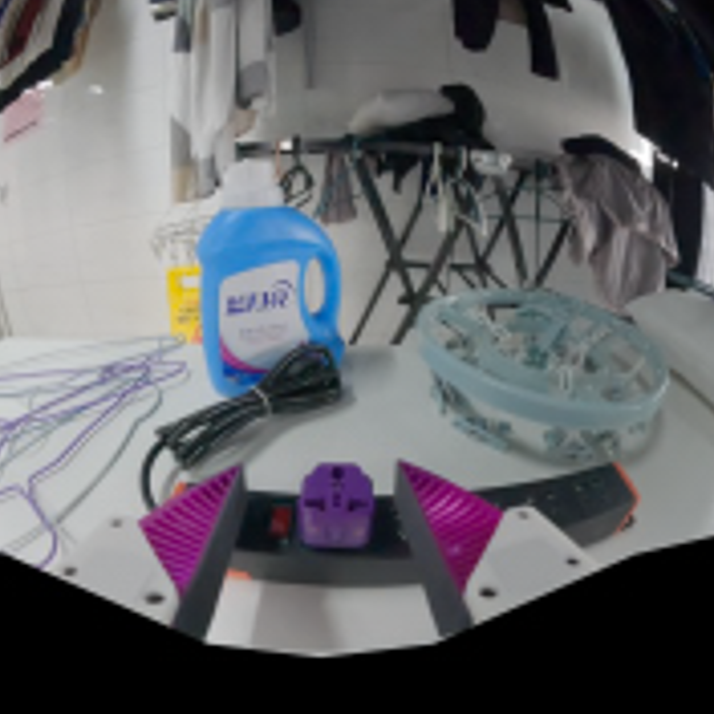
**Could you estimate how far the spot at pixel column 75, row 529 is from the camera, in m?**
0.174 meters

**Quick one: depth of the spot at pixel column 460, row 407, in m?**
0.333 meters

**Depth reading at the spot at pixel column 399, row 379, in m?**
0.400 meters

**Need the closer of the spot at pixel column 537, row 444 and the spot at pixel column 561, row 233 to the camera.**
The spot at pixel column 537, row 444

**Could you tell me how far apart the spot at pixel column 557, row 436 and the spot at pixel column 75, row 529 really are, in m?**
0.408 meters

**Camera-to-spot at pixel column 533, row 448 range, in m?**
0.292 meters

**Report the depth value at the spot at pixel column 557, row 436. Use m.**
0.282 meters

